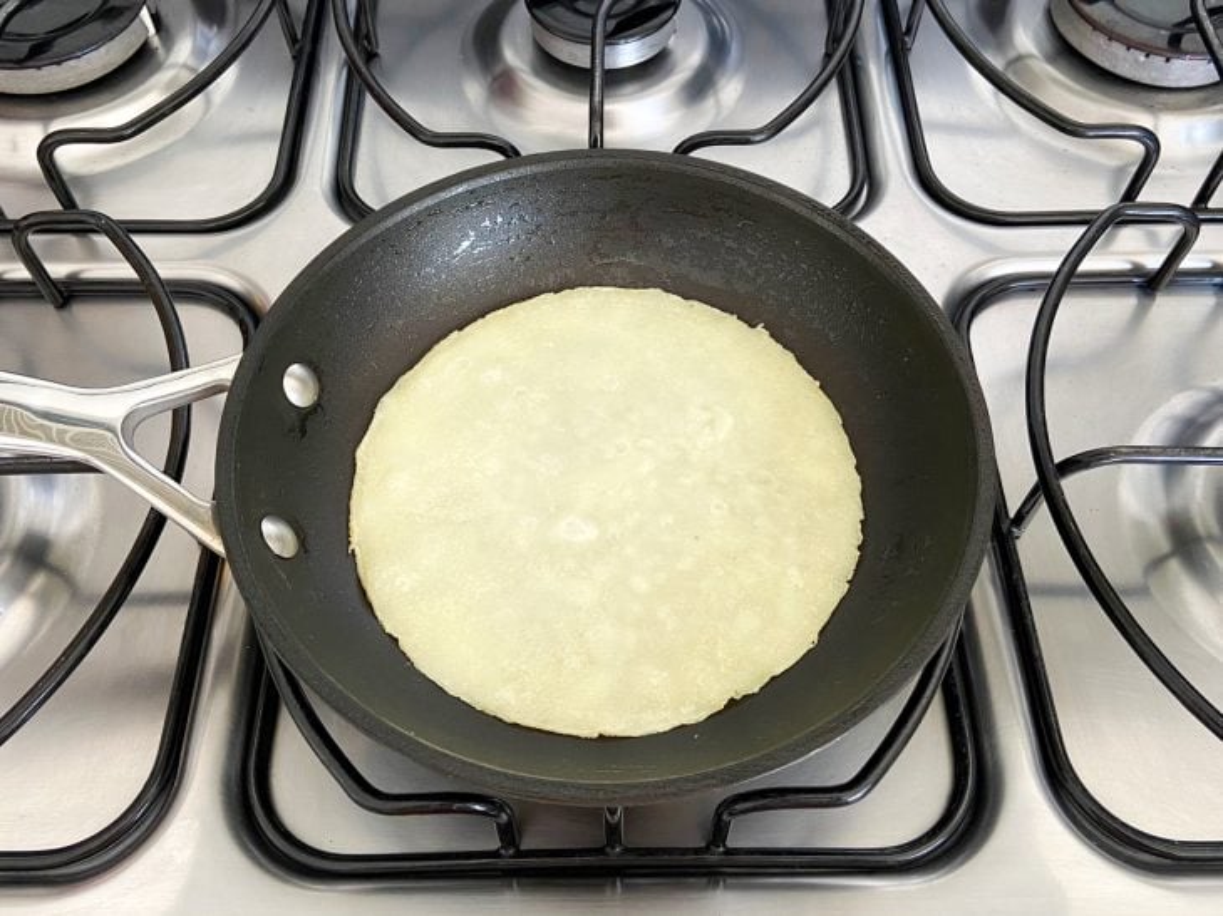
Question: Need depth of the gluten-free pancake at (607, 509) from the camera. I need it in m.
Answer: 0.611

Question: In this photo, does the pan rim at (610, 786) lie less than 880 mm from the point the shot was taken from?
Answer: Yep.

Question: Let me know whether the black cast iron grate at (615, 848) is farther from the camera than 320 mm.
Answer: Yep.

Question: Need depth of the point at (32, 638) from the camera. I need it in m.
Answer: 0.579

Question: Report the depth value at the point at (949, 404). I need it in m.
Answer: 0.581

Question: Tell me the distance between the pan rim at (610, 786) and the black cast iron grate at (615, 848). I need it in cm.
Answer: 4.1

